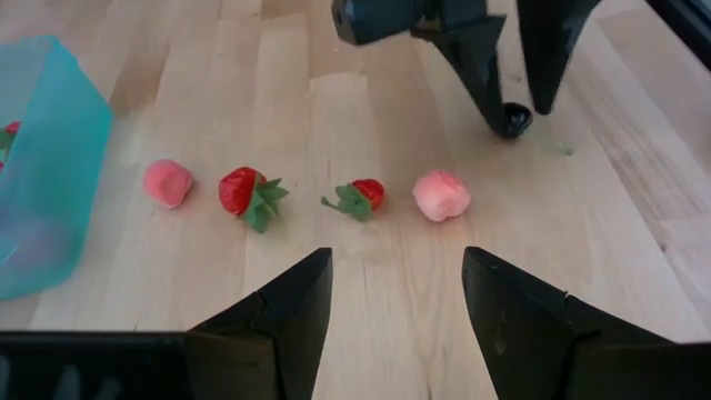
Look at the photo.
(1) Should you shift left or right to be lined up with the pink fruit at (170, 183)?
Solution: left
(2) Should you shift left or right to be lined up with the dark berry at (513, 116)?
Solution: right
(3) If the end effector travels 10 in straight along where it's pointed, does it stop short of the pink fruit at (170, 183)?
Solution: nope
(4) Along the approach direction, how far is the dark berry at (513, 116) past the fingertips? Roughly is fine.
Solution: 14 cm
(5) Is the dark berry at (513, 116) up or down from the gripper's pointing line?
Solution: up
